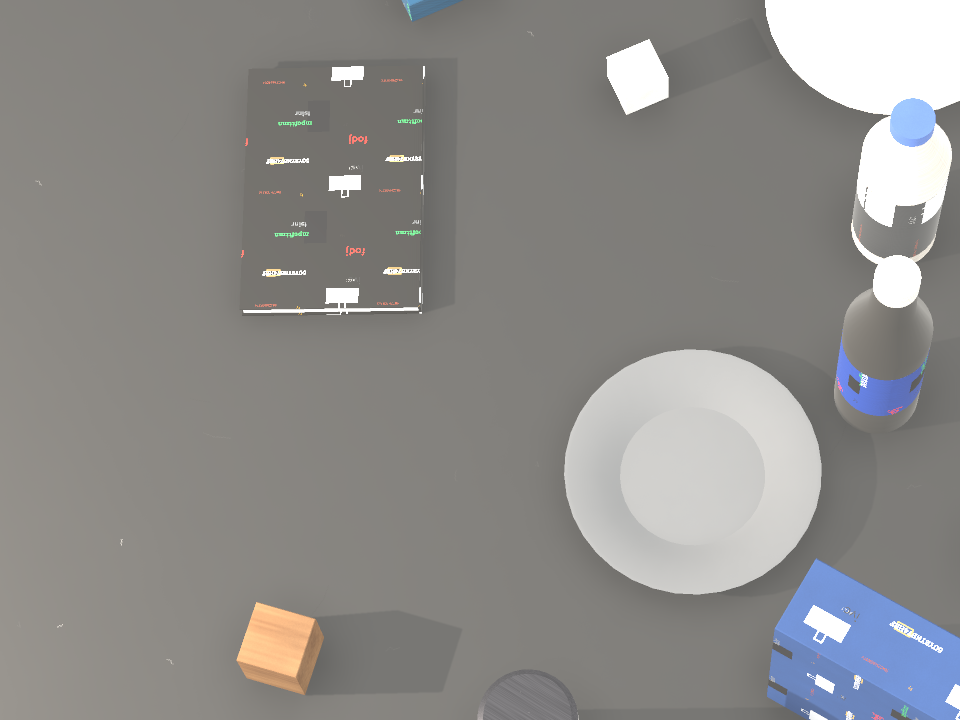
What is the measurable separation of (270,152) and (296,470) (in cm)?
24.5

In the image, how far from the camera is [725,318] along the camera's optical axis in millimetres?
2171

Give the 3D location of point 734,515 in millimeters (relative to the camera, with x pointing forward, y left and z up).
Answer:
(2117, -180, -110)

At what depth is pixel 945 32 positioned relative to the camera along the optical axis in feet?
7.32

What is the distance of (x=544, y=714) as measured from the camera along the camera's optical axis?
6.420ft

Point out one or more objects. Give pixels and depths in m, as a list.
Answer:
- plate (692, 471): 2.130 m

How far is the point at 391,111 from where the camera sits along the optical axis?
7.311ft

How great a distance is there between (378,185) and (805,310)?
0.33 m

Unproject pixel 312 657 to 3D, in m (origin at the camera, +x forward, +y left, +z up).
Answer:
(2.086, 0.117, -0.207)

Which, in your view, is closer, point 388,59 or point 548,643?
point 548,643

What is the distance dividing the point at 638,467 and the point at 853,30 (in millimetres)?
377

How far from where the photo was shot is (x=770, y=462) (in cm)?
212.6

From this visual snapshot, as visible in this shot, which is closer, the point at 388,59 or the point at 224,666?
the point at 224,666

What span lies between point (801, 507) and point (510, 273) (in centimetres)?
27.8

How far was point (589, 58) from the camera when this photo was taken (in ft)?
7.38

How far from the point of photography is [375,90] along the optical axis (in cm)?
223.5

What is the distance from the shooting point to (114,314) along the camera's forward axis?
220.2 cm
